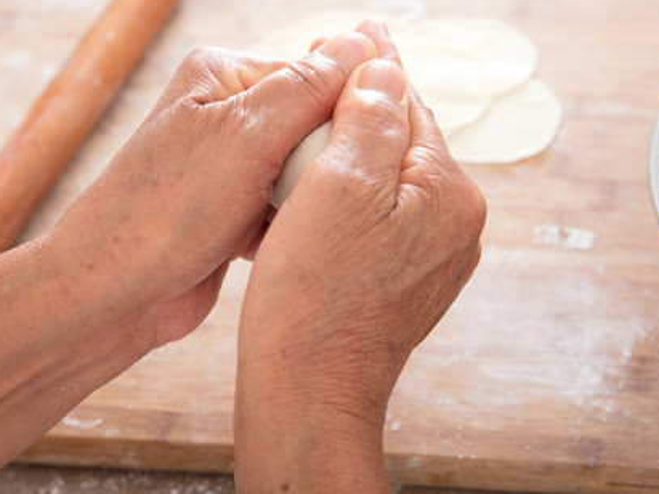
Estimate the camera's range to the round dough circle seen at 510,127.
a. 84 cm b. 155 cm
Answer: a. 84 cm
Say the depth of point 483,387.
a. 144 cm b. 71 cm c. 291 cm d. 590 cm
Answer: b. 71 cm
How far into the scene is point 343,247, counting from the camera?
a. 56 cm b. 28 cm c. 40 cm d. 80 cm
Answer: a. 56 cm
How far from the camera would you say point 576,239 is?
a. 38 cm b. 329 cm c. 78 cm d. 160 cm
Answer: c. 78 cm
depth of point 613,55
a. 88 cm b. 48 cm
Answer: a. 88 cm
